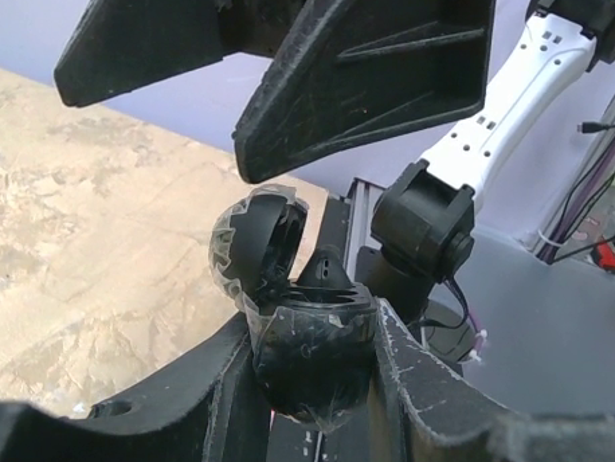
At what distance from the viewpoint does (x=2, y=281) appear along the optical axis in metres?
0.412

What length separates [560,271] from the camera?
0.733m

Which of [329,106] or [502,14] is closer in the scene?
[329,106]

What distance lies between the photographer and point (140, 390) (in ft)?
0.279

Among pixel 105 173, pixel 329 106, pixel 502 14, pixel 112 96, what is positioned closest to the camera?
pixel 329 106

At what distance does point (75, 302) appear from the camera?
417 millimetres

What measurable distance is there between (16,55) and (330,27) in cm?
77.4

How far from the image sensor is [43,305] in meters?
0.406

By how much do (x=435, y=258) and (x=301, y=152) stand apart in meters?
0.321

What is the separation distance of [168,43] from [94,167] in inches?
16.94

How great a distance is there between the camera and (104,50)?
0.592 feet

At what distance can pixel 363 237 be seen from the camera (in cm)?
64.4

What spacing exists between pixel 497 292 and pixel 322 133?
553 mm

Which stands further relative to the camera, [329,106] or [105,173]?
[105,173]

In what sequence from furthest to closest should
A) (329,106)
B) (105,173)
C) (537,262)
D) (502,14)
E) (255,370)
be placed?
(537,262)
(502,14)
(105,173)
(329,106)
(255,370)

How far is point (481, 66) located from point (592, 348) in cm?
55.3

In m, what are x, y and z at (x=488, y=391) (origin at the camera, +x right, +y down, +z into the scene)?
(0.166, 0.147, 0.468)

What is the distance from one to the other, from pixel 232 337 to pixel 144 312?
34.4 cm

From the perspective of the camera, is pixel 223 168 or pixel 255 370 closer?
pixel 255 370

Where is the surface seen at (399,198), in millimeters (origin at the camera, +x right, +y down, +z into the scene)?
(80, -28, 446)

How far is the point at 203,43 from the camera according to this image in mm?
209

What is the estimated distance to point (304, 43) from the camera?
12.1 cm

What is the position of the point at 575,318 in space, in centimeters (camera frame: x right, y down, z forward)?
(33.7, 11.1, 63.1)
